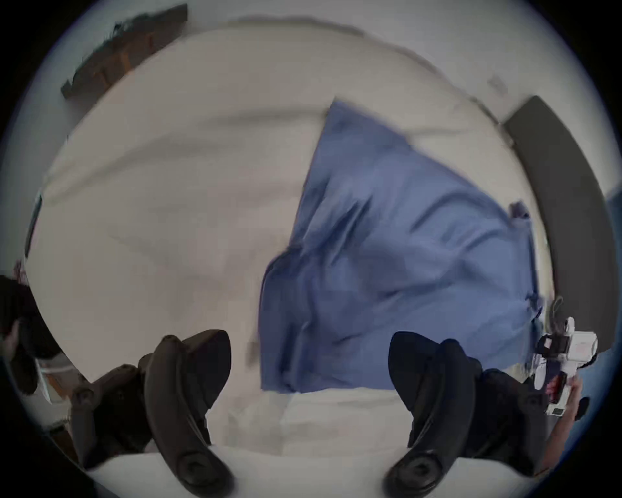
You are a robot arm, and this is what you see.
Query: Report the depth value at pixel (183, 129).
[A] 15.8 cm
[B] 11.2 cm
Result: [A] 15.8 cm
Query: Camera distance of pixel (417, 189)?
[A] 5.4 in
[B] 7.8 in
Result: [B] 7.8 in
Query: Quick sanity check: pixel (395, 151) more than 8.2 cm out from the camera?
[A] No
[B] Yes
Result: [B] Yes
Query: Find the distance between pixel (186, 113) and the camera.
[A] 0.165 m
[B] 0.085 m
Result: [A] 0.165 m
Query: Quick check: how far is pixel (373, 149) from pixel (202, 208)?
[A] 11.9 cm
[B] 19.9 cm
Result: [B] 19.9 cm
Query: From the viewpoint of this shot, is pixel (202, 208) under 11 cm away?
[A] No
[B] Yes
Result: [A] No
